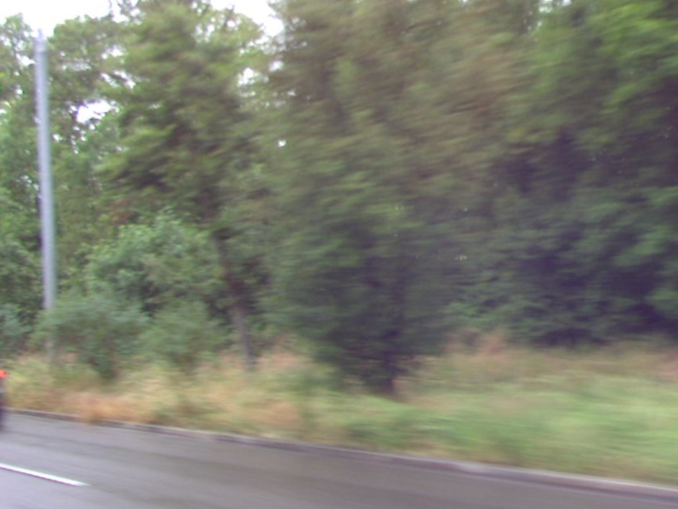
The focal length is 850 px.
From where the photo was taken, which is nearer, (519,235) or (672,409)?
(672,409)

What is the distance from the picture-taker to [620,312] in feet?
56.4

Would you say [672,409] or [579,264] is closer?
[672,409]

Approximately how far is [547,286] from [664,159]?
13.7 ft

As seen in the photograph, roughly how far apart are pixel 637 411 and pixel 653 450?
65 cm

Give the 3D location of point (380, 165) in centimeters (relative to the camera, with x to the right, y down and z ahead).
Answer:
(57, -110, 1115)

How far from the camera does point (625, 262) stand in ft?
52.6

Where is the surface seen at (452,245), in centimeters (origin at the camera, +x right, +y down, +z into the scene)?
(150, -12, 1117)

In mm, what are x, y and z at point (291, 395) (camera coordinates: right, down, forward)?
(-627, 1897, 11905)

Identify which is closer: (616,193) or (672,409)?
(672,409)

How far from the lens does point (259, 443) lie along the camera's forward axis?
12.2m

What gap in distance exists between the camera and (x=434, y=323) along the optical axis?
43.2ft

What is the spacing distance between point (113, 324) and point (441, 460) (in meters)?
12.2

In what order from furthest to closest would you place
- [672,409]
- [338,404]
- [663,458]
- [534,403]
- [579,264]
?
[579,264] → [338,404] → [534,403] → [672,409] → [663,458]

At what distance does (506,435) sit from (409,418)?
161 cm

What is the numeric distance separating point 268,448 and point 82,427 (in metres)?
5.66

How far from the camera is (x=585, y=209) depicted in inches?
663

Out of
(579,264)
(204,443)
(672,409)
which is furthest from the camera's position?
(579,264)

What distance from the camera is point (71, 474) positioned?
33.8 feet

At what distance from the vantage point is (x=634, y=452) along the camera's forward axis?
7898 mm

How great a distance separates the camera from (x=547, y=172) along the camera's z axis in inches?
890

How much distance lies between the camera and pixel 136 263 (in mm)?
32023

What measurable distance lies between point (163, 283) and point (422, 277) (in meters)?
18.8
